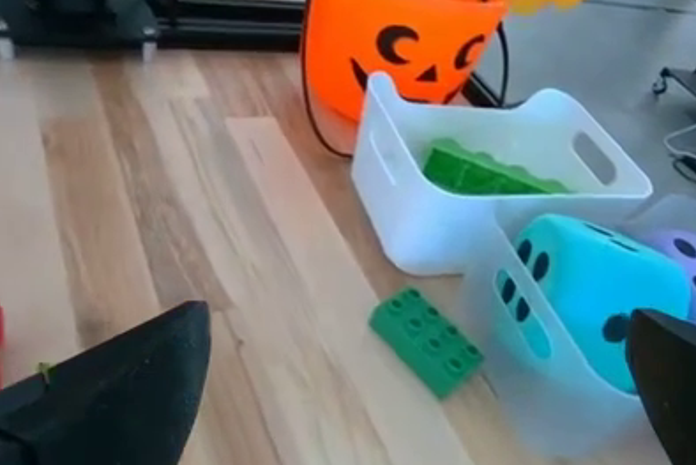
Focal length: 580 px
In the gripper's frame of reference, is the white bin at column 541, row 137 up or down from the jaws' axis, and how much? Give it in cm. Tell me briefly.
You'd move 4.3 cm down.
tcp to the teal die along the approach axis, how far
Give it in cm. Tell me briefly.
Something like 17.6 cm.
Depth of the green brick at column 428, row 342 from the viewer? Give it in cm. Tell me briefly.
Close to 33.0 cm.
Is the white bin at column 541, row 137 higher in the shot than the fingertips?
Yes.
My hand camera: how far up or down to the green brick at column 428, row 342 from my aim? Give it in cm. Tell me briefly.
Should be 12.1 cm down.
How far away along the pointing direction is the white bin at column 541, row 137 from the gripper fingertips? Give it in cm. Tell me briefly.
About 39.7 cm along the axis.
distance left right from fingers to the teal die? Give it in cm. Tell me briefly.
Estimate: 11.3 cm right.
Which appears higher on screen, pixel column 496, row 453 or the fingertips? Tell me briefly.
In the camera image, the fingertips appear higher than pixel column 496, row 453.
